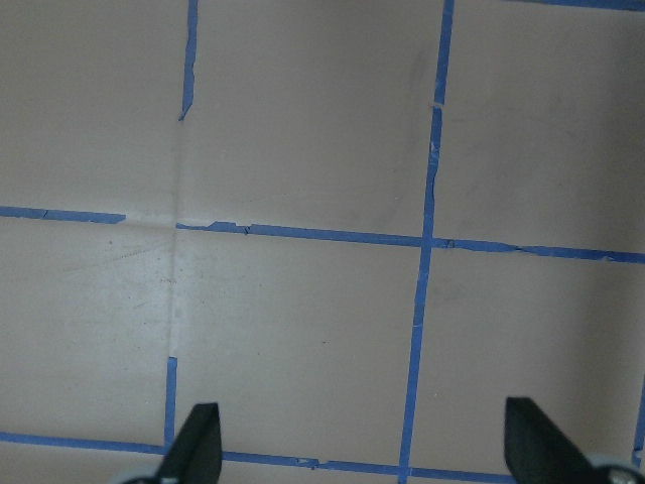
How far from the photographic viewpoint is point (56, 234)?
47.5cm

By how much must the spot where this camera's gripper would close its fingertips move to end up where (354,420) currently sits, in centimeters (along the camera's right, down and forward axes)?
(1.9, 12.7, 32.5)

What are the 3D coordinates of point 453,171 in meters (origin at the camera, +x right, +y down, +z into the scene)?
(0.126, -0.069, 0.461)

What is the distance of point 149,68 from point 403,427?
44.2cm

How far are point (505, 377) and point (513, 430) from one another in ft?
1.219

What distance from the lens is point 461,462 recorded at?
1.596 feet

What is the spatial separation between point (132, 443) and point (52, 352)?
4.97 inches

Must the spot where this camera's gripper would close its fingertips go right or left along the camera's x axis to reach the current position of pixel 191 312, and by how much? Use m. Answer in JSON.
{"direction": "left", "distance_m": 0.147}

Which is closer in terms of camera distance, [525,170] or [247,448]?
[525,170]

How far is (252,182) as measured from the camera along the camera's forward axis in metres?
0.466

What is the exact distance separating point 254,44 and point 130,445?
1.410 ft

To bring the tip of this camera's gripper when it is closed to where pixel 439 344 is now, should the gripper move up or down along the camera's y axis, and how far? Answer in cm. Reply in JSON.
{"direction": "down", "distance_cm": 4.6}

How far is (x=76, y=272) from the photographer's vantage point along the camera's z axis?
1.570 feet

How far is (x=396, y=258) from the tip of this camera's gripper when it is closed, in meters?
0.318

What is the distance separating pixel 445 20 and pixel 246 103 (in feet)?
0.681

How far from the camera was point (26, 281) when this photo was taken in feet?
1.576

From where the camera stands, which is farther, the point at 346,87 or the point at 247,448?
the point at 247,448

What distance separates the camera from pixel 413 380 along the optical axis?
48.0 centimetres

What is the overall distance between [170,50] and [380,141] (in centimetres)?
22.3

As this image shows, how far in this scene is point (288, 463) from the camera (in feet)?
1.611

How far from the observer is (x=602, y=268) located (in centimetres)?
46.5

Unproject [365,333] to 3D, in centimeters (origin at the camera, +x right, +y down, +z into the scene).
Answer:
(4.1, 9.3, 47.7)

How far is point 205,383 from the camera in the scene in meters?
0.486

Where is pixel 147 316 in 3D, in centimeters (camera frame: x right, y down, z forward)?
(-18.1, 7.6, 48.1)
